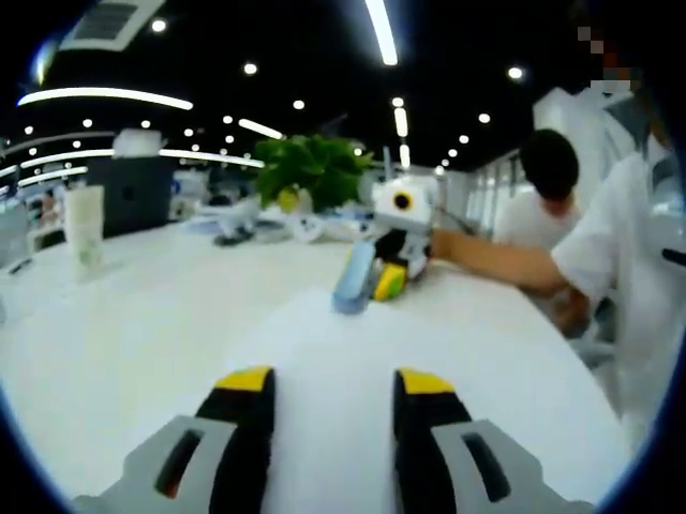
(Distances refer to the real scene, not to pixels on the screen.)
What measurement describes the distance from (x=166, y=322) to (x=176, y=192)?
6.114m

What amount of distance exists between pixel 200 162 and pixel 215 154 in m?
0.440

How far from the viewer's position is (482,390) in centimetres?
11.0

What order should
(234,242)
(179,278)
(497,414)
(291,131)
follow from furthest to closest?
(291,131) → (234,242) → (179,278) → (497,414)

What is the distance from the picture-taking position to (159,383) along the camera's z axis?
0.089 metres

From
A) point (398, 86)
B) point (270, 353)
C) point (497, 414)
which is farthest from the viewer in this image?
point (398, 86)

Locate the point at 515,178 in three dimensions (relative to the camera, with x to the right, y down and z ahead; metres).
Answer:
(3.799, -1.881, 3.548)

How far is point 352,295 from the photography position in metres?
0.188

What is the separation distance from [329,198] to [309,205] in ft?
0.168

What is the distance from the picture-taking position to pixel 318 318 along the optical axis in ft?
0.631

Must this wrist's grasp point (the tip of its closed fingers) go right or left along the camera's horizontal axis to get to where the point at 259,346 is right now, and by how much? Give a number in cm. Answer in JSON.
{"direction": "left", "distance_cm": 5.3}

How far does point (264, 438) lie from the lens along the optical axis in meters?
0.067

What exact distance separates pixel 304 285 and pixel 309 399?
0.165 metres

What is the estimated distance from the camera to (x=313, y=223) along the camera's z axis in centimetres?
48.8

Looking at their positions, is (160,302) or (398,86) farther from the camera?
(398,86)

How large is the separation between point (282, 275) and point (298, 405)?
0.653ft

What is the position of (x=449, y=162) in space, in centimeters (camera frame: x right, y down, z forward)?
(297.0, -276.8, 513.7)

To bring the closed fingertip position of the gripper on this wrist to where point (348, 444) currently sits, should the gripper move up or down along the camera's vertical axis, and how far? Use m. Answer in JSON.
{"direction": "down", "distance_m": 0.032}

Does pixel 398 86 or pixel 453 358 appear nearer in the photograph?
pixel 453 358

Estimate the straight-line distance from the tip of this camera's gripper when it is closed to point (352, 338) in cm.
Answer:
4.4

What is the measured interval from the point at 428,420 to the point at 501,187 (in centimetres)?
585.9

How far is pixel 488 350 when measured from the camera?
15.2 centimetres

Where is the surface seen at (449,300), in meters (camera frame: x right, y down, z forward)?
(0.134, 0.042, 0.250)

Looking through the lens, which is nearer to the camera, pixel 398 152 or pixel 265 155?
pixel 265 155

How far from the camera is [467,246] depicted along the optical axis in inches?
13.79

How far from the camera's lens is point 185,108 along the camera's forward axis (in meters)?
2.998

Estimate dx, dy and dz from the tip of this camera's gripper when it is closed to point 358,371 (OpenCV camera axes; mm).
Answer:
(15, 16, 8)
